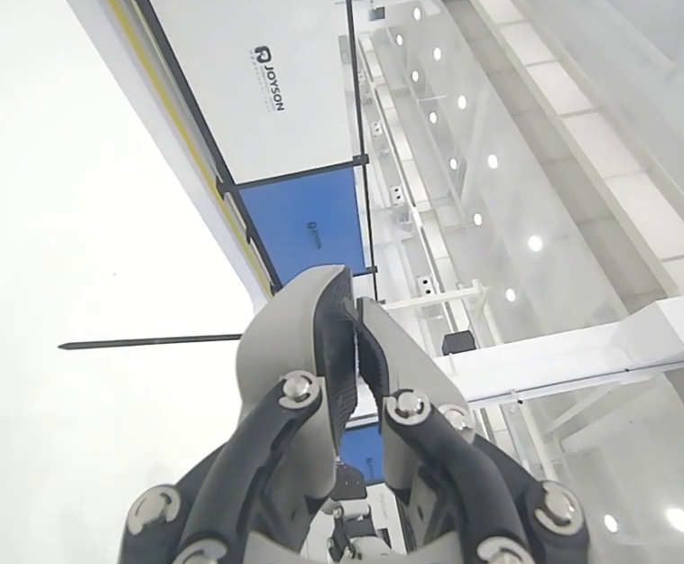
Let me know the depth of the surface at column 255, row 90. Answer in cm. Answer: ~231.8 cm
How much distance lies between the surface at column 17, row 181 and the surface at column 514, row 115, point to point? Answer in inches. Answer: ~233.0 in
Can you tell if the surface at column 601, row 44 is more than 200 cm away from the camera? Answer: yes
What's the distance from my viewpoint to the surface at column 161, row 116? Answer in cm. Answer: ~207.8 cm
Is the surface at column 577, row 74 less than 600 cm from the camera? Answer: yes
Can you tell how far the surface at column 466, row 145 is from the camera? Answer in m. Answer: ~6.275 m
